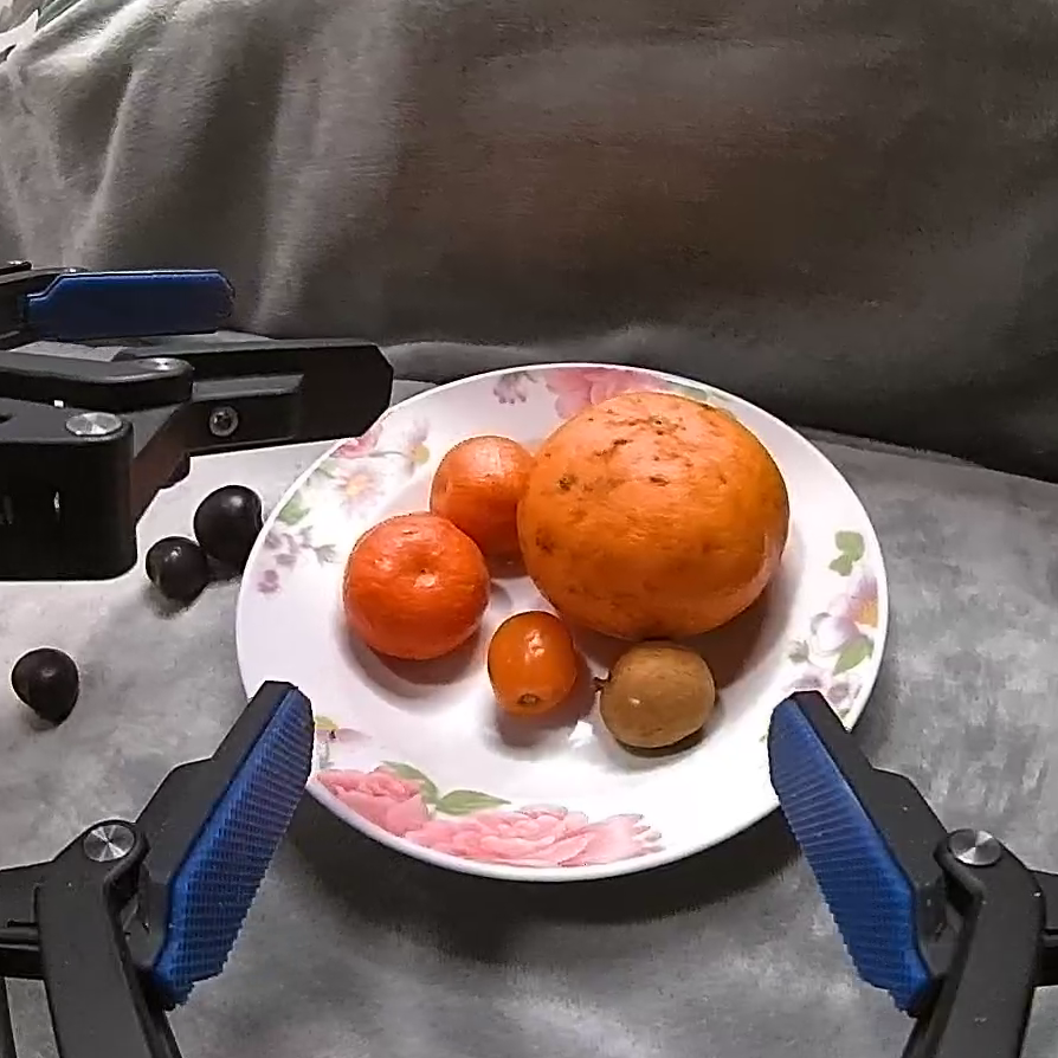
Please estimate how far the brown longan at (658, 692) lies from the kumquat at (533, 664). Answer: 3.3 cm
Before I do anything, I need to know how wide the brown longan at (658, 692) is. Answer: 2.9 cm
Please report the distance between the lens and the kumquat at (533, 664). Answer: 18.0 cm
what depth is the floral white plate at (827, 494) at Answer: 20.5 cm
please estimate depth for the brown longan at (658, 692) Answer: 16.4 cm
